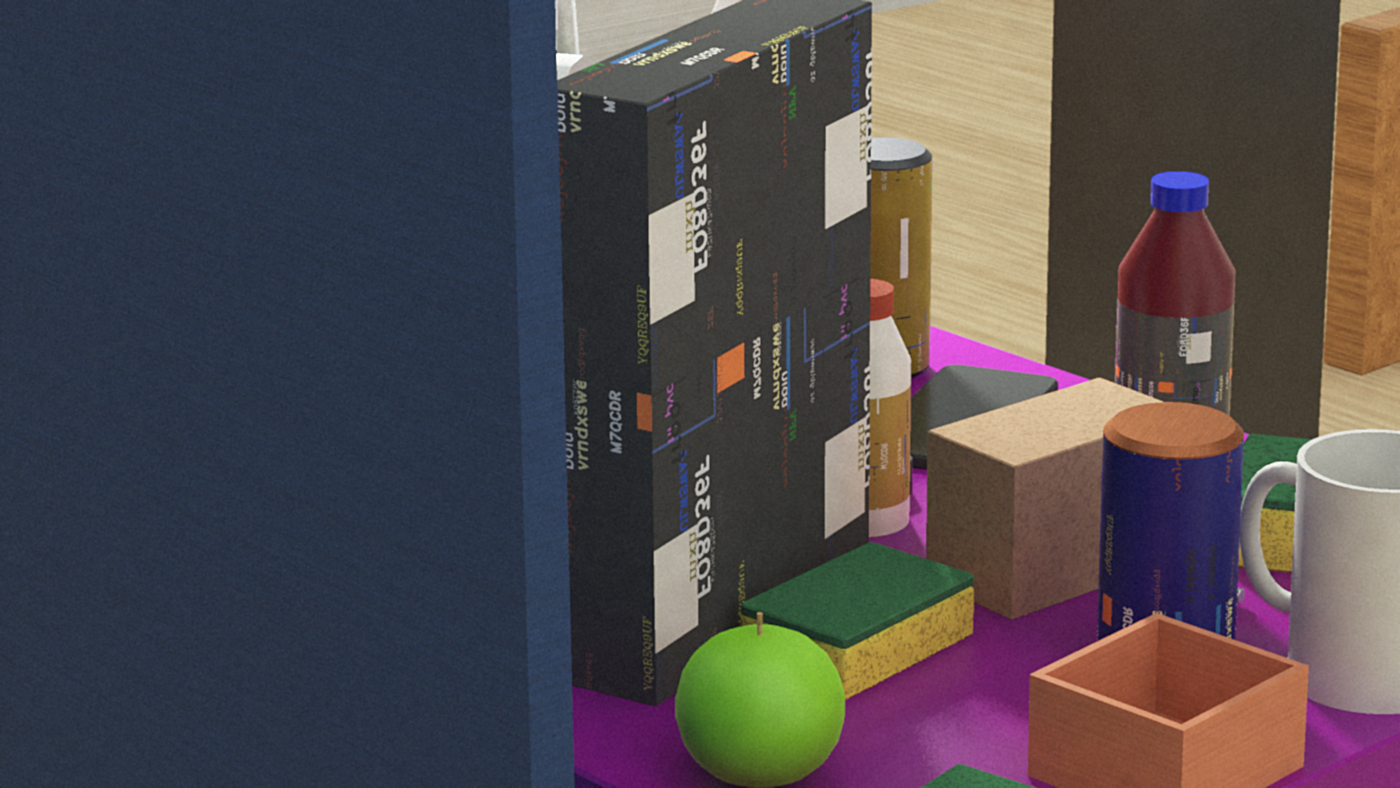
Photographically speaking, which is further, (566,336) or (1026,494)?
(1026,494)

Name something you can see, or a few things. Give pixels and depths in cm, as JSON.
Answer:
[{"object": "mug", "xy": [1338, 566], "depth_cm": 174.5}]

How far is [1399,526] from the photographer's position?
172.9 centimetres

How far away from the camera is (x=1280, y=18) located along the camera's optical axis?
3.27 m

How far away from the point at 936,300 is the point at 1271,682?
2896 mm

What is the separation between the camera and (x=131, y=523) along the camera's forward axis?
60.01 inches

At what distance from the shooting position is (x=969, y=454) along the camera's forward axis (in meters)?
1.86

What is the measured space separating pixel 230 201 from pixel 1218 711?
0.51 m

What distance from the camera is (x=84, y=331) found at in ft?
4.97

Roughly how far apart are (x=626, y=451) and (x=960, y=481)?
0.21 m

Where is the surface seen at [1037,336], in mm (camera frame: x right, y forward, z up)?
(397, 4439, 68)

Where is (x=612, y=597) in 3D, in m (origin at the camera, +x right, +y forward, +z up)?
(-0.041, 1.770, -0.095)

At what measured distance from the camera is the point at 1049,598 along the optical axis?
188.0 cm

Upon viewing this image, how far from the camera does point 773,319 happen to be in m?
1.81

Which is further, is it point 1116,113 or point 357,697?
point 1116,113

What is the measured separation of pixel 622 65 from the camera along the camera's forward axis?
1.73 metres

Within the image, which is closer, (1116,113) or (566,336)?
(566,336)

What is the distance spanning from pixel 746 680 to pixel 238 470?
0.30 metres
